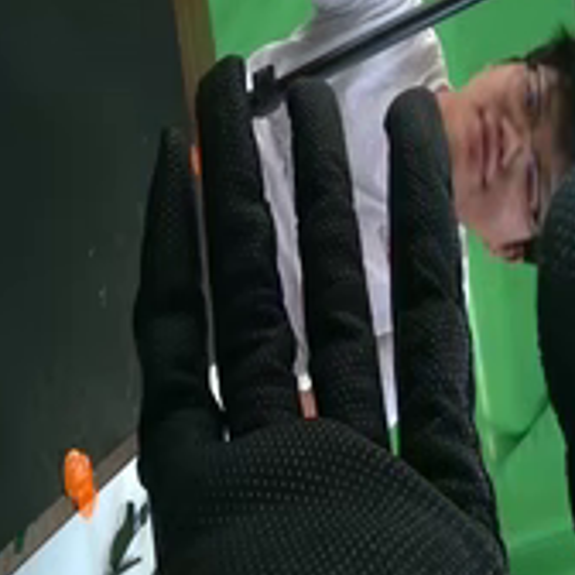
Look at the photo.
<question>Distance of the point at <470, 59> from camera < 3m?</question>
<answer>Yes.</answer>
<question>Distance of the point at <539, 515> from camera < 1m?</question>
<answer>No.</answer>
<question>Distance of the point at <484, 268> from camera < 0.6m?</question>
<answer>No.</answer>
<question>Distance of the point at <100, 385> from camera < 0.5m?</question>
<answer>Yes.</answer>
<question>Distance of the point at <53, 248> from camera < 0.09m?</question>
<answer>No.</answer>
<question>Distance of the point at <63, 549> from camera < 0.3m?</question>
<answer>Yes.</answer>
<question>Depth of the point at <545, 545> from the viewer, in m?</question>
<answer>1.29</answer>
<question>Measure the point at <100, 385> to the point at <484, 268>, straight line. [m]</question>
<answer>1.40</answer>
